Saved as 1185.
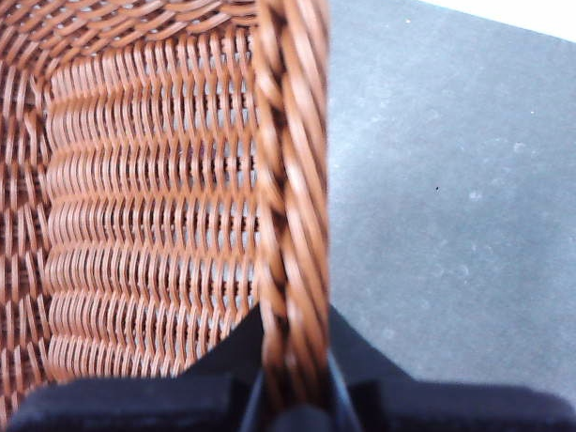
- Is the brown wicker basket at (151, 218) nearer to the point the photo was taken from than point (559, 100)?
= Yes
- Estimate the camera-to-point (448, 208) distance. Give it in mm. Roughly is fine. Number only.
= 457
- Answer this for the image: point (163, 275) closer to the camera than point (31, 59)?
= Yes
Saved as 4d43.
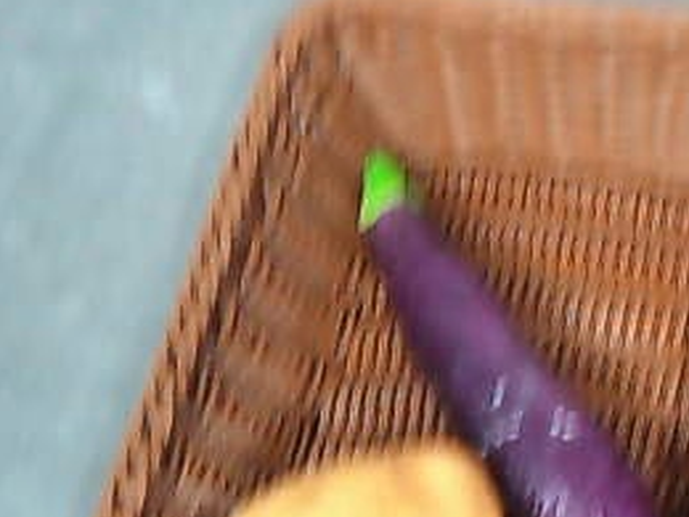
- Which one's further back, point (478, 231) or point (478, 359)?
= point (478, 231)
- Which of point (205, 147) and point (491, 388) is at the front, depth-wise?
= point (491, 388)
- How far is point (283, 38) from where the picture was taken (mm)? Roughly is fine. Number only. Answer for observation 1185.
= 86
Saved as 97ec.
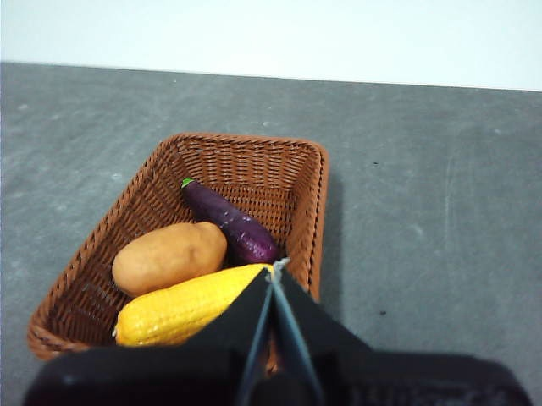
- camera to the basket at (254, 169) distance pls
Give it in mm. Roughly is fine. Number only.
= 455
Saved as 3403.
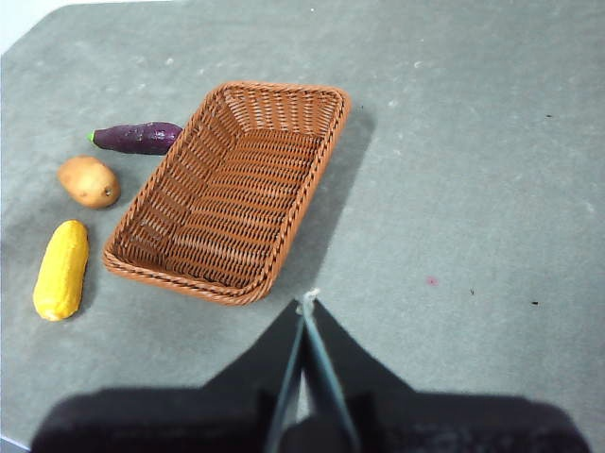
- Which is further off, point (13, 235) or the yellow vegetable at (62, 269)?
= point (13, 235)
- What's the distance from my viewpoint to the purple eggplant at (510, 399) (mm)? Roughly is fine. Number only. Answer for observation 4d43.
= 343
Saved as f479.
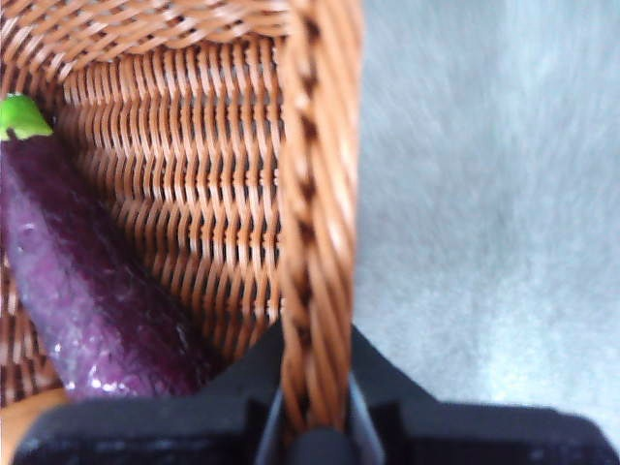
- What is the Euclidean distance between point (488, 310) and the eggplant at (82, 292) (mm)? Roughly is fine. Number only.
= 141
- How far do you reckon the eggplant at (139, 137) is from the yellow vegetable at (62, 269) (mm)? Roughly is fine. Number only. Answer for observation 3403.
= 204
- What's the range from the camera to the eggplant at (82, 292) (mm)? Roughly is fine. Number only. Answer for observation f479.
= 148
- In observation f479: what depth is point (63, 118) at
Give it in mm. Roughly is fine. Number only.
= 213
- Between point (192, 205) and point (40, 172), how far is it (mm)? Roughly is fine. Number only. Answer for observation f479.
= 58
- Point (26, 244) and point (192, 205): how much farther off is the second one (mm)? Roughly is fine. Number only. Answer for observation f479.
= 27
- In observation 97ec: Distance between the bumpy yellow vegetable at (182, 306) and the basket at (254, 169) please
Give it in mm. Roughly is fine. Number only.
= 215
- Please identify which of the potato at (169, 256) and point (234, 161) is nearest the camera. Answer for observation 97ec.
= potato at (169, 256)
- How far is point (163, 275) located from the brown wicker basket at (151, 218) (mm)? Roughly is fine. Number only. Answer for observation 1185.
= 27
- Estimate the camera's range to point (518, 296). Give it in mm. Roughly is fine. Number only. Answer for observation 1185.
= 402
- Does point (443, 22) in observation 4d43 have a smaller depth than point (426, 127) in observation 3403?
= Yes
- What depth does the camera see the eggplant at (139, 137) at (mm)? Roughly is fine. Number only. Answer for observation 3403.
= 579
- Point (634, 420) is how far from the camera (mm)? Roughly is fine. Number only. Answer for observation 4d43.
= 376
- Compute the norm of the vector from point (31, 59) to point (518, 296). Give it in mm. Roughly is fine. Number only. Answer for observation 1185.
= 427
